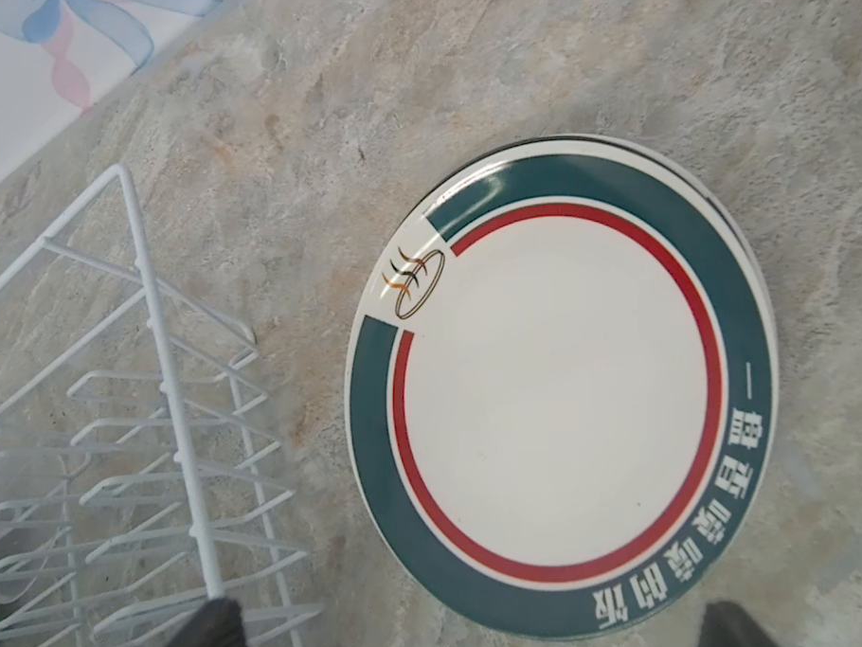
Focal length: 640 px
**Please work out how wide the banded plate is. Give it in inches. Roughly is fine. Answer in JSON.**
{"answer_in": 7}

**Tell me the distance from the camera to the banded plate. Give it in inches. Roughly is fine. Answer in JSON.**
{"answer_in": 10}

